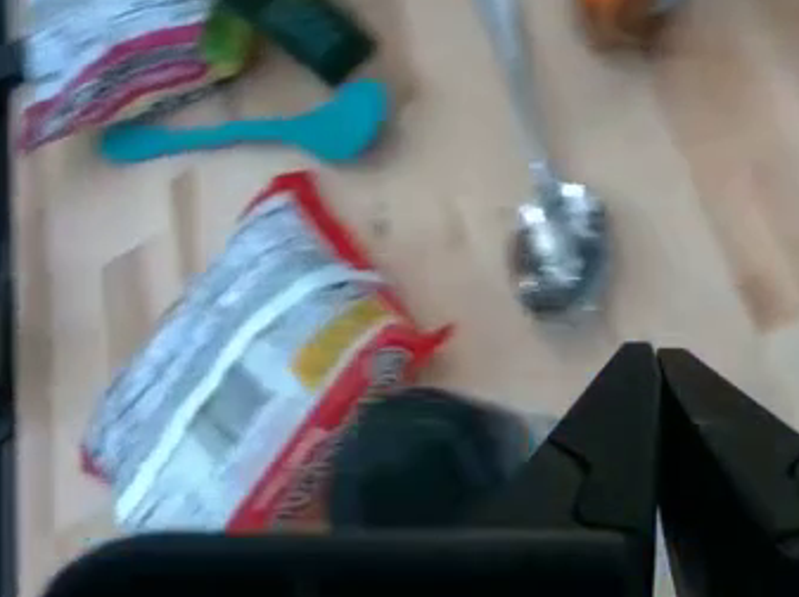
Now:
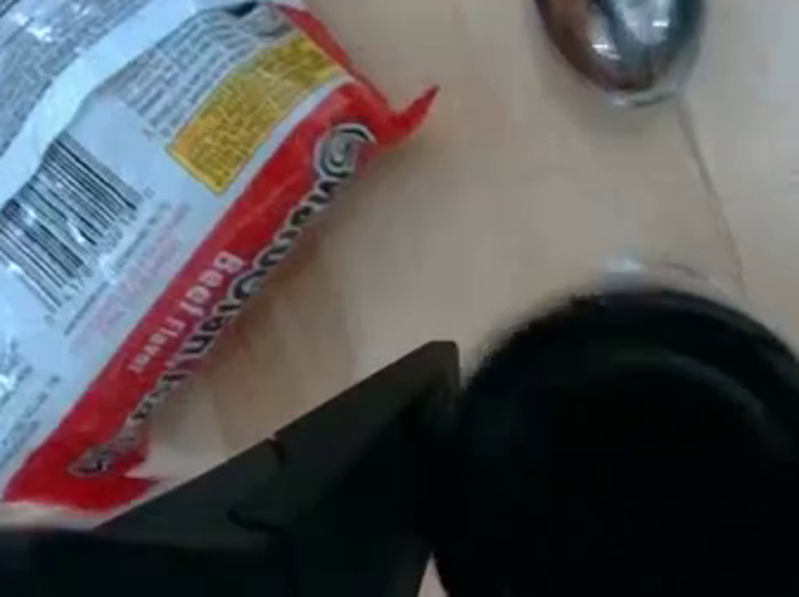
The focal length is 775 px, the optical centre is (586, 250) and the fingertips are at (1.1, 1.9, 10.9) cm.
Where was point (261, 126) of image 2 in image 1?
[340, 350]
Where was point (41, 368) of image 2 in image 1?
[207, 504]
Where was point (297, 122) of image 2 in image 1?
[360, 347]
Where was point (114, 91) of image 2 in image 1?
[265, 335]
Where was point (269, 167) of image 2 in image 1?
[343, 374]
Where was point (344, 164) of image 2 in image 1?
[392, 371]
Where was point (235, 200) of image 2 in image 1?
[323, 395]
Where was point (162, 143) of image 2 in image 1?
[285, 364]
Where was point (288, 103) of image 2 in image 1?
[355, 336]
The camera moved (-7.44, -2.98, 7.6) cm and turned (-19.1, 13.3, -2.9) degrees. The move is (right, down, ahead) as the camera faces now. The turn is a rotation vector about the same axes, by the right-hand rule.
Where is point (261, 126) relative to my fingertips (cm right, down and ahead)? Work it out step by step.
Match in image 1: (340, 350)
Lens distortion: small
With the camera's turn undone = (340, 350) rotated by (19.1, -13.3, 2.9) degrees = (116, 65)
Shift in x = 116 - 261 = -145 px
Pixels from centre = 116 - 586 = -470 px
Depth = (focal length · move right - pixels from centre · move ahead) / shift = (775 · (-7.44) - (-470) · 7.6) / (-145) = (-5766 - (-3572)) / (-145) = -2194 / (-145) = 15.1 cm
Right of the camera = (x - centre x) · depth / focal length = (261 - 586) · 15.1 / 775 = -6.3 cm
Down from the camera = (y - centre y) · depth / focal length = (126 - 250) · 15.1 / 775 = -2.4 cm
Offset = (right, down, depth) - fingertips = (-6.3, -2.4, 15.1) - (1.1, 1.9, 10.9) = (-7.4, -4.3, 4.2) cm
Between the fingers? no
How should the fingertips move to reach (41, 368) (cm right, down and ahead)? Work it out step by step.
Match in image 1: (207, 504)
Lens distortion: small
With the camera's turn undone = (207, 504) rotated by (19.1, -13.3, 2.9) degrees = (-29, 228)
Shift in y = 228 - 368 = -140 px
Pixels from centre = 228 - 250 = -22 px
Depth = (focal length · move down - pixels from centre · move ahead) / shift = (775 · (-2.98) - (-22) · 7.6) / (-140) = (-2309.5 - (-167.2)) / (-140) = -2142.3 / (-140) = 15.3 cm
Right of the camera ≈ -10.9 cm
Down from the camera ≈ 2.4 cm
Offset = (right, down, depth) - fingertips = (-10.9, 2.4, 15.3) - (1.1, 1.9, 10.9) = (-12.0, 0.5, 4.4) cm
Between the fingers? no
